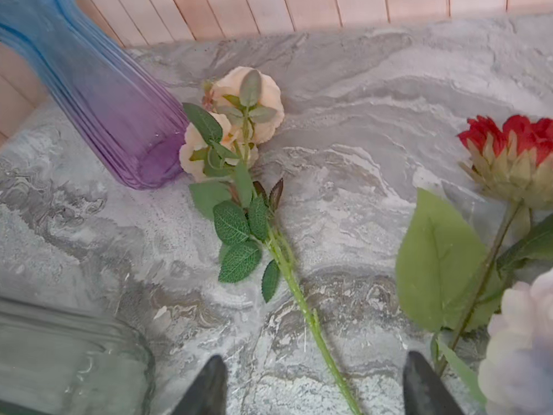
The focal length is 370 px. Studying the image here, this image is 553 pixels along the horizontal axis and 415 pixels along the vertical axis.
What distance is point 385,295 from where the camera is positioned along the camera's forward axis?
274mm

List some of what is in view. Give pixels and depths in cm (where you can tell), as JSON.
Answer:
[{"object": "red sunflower", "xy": [530, 152], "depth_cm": 21.9}, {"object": "peach rose stem", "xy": [324, 341], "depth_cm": 27.6}, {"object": "peach rose heads", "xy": [244, 106], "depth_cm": 38.2}, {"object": "blue-to-purple glass vase", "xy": [82, 78]}]

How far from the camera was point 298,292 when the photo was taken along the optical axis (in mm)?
289

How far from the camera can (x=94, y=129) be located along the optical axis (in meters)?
0.375

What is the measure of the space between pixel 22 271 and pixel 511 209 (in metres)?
0.491

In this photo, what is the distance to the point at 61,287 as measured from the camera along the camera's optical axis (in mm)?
414

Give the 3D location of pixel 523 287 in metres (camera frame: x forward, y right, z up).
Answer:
(0.152, 0.105, -0.031)

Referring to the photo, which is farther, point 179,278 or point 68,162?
point 68,162

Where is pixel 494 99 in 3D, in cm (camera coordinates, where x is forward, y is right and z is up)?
(31.8, 20.3, 9.4)

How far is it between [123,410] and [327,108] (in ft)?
1.005

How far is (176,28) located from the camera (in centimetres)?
64.2

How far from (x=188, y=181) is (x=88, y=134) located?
4.18 inches

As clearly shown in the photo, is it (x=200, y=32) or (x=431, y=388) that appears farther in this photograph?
(x=200, y=32)

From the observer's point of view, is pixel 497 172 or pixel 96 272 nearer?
pixel 497 172

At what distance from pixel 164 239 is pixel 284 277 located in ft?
0.470

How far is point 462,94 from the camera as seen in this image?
1.100 ft

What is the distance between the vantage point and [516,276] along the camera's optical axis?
246mm

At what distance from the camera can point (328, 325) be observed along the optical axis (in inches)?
11.03
